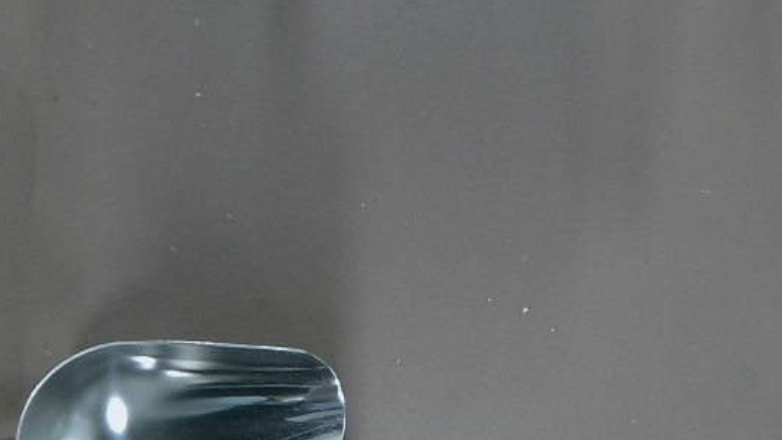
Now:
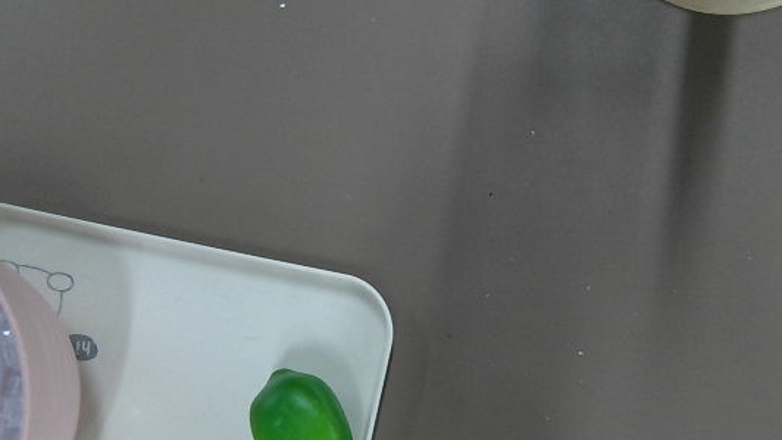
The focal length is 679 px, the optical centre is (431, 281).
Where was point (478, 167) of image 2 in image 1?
out of view
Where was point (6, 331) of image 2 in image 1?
out of view
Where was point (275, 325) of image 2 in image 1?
out of view
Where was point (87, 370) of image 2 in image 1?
out of view
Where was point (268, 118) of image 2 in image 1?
out of view
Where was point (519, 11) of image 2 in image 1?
out of view
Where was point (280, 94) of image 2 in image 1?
out of view
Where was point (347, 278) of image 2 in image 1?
out of view
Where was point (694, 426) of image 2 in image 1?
[322, 151]
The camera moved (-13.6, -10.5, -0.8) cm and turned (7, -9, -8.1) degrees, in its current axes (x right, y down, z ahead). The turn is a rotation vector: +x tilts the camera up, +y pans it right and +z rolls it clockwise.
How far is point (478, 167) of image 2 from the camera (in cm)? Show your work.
Match in image 1: out of view, so can't triangulate
Depth ≈ 40.3 cm
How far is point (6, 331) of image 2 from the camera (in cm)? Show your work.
Match in image 1: out of view, so can't triangulate
Depth ≈ 35.6 cm
